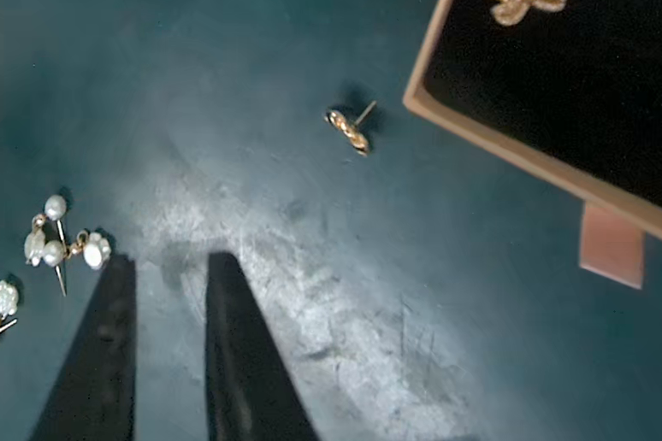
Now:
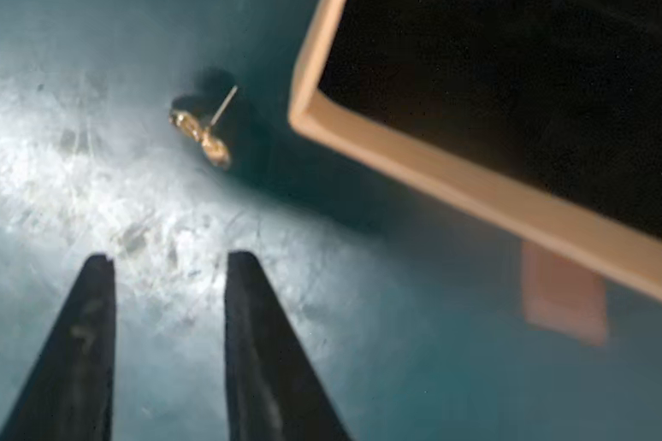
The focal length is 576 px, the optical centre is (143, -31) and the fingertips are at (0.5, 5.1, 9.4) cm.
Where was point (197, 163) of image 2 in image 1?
[345, 151]
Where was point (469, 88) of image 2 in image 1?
[535, 95]
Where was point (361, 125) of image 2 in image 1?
[453, 113]
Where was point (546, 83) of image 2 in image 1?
[593, 96]
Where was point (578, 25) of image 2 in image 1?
[618, 57]
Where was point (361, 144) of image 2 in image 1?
[453, 122]
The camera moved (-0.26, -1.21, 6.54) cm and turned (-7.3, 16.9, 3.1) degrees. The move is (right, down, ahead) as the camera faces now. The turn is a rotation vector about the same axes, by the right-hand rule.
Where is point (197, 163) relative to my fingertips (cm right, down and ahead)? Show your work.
Same point in image 1: (345, 151)
Lens distortion: small
Without the rotation = (345, 151) rotated by (7.3, -16.9, -3.1) degrees = (171, 59)
Shift in y = 59 - 163 = -104 px
Pixels from centre = 59 - (-31) = 90 px
Depth = (focal length * move down - pixels from centre * move ahead) / shift = (576 * (-1.21) - 90 * 6.54) / (-104) = (-696.96 - 588.6) / (-104) = -1285.56 / (-104) = 12.4 cm
Right of the camera: about 1.2 cm
Down from the camera: about 3.9 cm
Offset = (right, down, depth) - fingertips = (1.2, 3.9, 12.4) - (0.5, 5.1, 9.4) = (0.7, -1.2, 3.0) cm
Between the fingers? no
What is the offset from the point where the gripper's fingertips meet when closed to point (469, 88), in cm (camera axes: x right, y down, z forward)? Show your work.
Same point in image 1: (535, 95)
Lens distortion: small
Without the rotation = (535, 95) rotated by (7.3, -16.9, -3.1) degrees = (322, -6)
Shift in x = 322 - 469 = -147 px
Pixels from centre = 322 - 143 = 179 px
Depth = (focal length * move right - pixels from centre * move ahead) / shift = (576 * (-0.26) - 179 * 6.54) / (-147) = (-149.76 - 1170.66) / (-147) = -1320.42 / (-147) = 9.0 cm
Right of the camera: about 5.1 cm
Down from the camera: about 1.7 cm
Offset = (right, down, depth) - fingertips = (5.1, 1.7, 9.0) - (0.5, 5.1, 9.4) = (4.6, -3.4, -0.4) cm
Between the fingers? no
